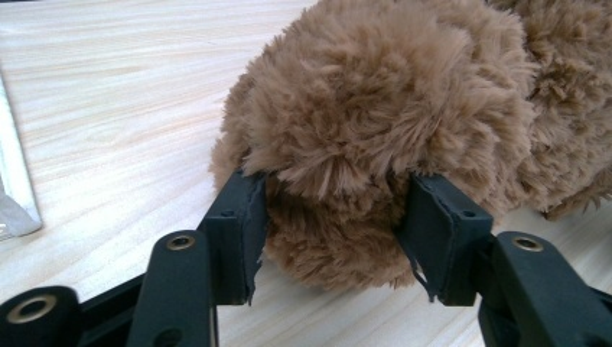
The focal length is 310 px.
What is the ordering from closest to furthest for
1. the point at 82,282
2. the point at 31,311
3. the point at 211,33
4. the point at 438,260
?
the point at 31,311, the point at 438,260, the point at 82,282, the point at 211,33

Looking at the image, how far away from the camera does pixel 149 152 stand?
19.6 centimetres

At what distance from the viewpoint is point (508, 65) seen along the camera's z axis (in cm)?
9.6

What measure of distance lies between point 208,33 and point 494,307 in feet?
0.979

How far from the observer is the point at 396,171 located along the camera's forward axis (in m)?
0.090

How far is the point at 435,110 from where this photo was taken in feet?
0.282

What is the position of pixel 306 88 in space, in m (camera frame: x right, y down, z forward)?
(0.000, -0.023, 0.086)

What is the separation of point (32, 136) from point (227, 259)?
0.617 ft

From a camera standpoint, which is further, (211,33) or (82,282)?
(211,33)

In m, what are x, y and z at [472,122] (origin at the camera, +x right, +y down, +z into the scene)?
(0.048, -0.015, 0.090)

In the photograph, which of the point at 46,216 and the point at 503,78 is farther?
the point at 46,216

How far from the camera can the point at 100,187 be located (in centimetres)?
17.5

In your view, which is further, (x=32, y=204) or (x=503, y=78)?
(x=32, y=204)

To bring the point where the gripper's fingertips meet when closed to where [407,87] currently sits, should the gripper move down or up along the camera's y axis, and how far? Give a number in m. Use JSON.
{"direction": "up", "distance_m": 0.031}

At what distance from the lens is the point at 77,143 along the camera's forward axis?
7.47 inches

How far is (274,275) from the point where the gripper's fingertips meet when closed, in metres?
0.072

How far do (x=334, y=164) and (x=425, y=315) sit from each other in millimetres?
122

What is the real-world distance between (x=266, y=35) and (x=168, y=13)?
9.4 cm

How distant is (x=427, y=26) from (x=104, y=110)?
0.209 meters

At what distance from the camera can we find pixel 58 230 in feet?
0.513

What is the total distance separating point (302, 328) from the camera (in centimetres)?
15.0

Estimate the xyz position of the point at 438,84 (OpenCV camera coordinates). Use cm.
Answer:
(3.6, -2.4, 8.4)

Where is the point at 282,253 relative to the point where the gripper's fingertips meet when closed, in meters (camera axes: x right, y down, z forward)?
(-0.018, 0.022, 0.001)

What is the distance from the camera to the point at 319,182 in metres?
0.091

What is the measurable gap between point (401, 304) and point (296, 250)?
89 millimetres

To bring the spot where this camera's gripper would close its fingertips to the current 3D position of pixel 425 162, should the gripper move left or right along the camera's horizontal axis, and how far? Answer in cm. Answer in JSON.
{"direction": "right", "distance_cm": 2.5}

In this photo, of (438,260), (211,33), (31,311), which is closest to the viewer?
(31,311)
